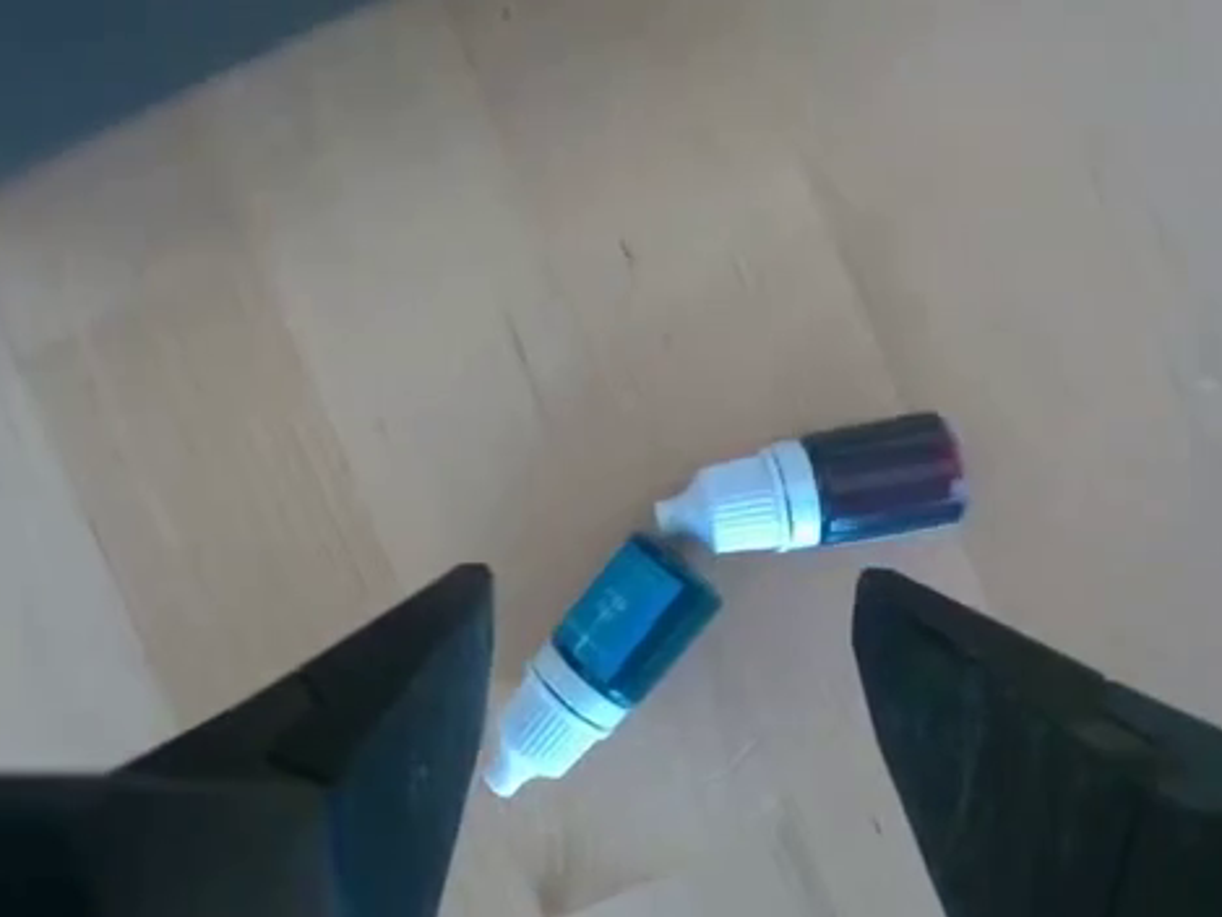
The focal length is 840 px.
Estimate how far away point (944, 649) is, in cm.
8.2
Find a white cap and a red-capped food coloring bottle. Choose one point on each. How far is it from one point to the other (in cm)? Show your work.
White cap: at (561, 715), depth ≈ 12.5 cm
Red-capped food coloring bottle: at (855, 483), depth ≈ 12.7 cm
Difference across the image ≈ 5.7 cm
Depth difference = 12.7 − 12.5 = 0.2 cm
Total distance = √(difference across the image² + depth difference²) = √(5.7² + 0.2²) = 5.7 cm
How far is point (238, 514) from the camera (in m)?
0.145
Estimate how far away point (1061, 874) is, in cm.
6.6
